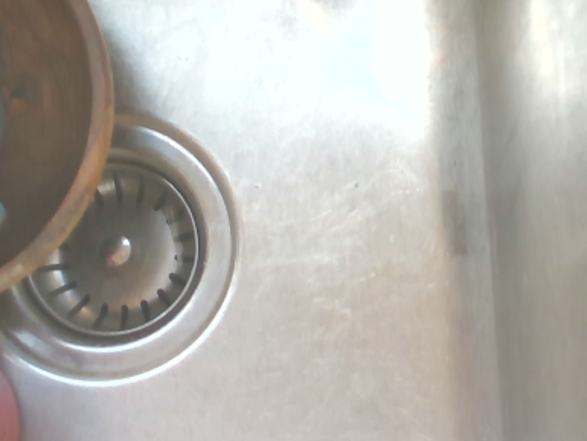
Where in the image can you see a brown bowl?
[37,16]

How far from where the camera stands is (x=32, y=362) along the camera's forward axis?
32.4 centimetres

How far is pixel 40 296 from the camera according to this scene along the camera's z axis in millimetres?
324

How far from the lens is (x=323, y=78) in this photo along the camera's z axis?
0.328 metres

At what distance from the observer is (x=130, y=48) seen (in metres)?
0.330

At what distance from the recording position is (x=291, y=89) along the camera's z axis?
1.075 feet
